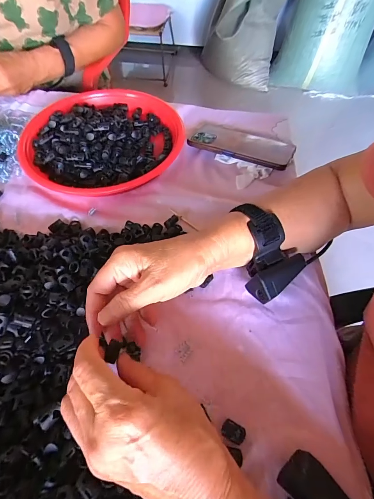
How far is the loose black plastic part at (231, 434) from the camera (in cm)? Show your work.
Edge pixels: (221, 426), (244, 440)
Actual size parallel to the image plane ~ 2.4 cm
Size in pixels = sqrt((244 - 221)**2 + (440 - 426)**2) = 27 px
Focal length ~ 280 px
Depth = focal length * actual size / size in pixels = 280 * 2.4 / 27 = 24.9 cm
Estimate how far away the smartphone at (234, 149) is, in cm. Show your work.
Edge pixels: (194, 131), (292, 158)
Actual size parallel to the image plane ~ 16.7 cm
Size in pixels = sqrt((292 - 194)**2 + (158 - 131)**2) = 102 px
Depth = focal length * actual size / size in pixels = 280 * 16.7 / 102 = 45.8 cm
